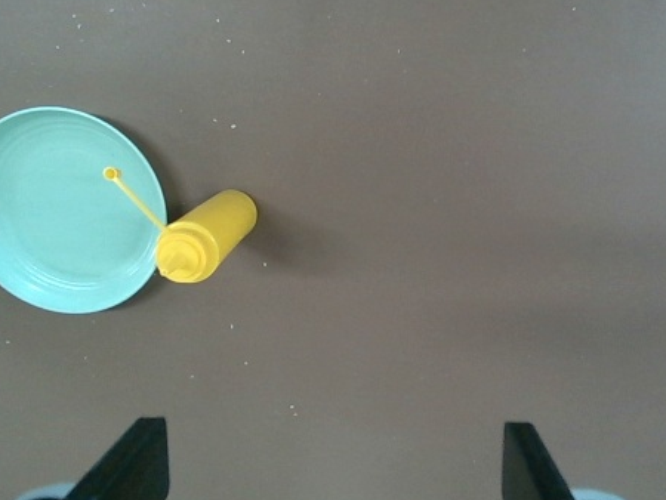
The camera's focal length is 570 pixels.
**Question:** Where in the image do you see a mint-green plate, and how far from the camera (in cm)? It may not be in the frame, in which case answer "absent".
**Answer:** [51, 212], 57.6 centimeters

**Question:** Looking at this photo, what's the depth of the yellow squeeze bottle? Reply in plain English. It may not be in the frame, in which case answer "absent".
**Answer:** About 42.6 centimeters from the camera.

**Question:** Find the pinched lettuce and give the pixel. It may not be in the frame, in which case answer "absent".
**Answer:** absent

